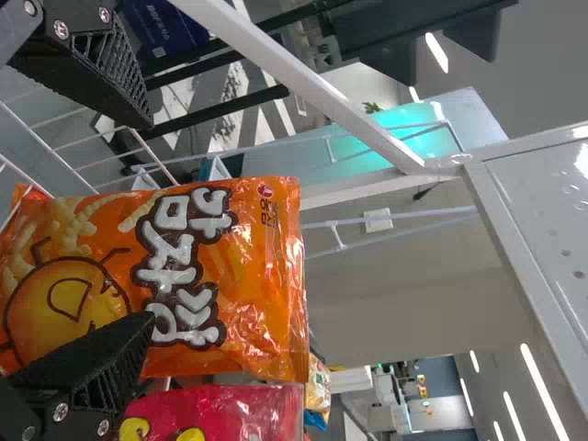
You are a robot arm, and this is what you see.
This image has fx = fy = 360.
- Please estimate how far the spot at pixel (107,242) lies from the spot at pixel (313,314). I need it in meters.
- 1.353 m
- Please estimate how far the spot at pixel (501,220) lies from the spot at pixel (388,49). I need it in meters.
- 1.495 m
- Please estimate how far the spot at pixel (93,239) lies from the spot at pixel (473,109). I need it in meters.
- 2.117 m
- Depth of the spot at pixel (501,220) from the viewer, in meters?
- 0.250 m
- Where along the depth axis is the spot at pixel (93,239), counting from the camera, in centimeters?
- 24.5 cm
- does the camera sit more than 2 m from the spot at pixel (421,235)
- no
